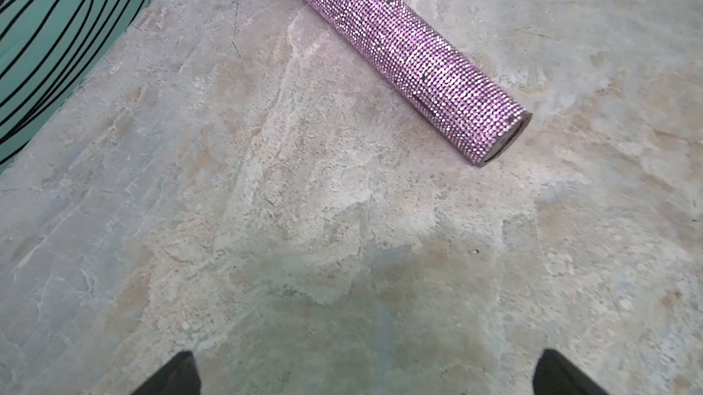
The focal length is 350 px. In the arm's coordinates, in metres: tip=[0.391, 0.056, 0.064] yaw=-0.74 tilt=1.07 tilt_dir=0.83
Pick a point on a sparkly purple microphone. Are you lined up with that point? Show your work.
Sparkly purple microphone: at (461, 100)
Going straight down, the gripper lands at: (362, 384)
Gap right in the picture ≈ 0.051 m
Gap up in the picture ≈ 0.114 m
Picture right, in the arm's axes = (cos(yaw), sin(yaw)) = (cos(-0.74), sin(-0.74)) = (0.738, -0.674)
Picture up, in the arm's axes = (-sin(yaw), cos(yaw)) = (0.674, 0.738)
Move = gap right · picture right + gap up · picture up = 0.051 · (0.738, -0.674) + 0.114 · (0.674, 0.738) = (0.114, 0.050) m
Target = tip + move = (0.391, 0.056) + (0.114, 0.050) = (0.505, 0.106) m
Length of the move = √(0.114² + 0.050²) = 0.124 m
Lined up (within 0.02 m)? 0.124 ≥ 0.02, so no
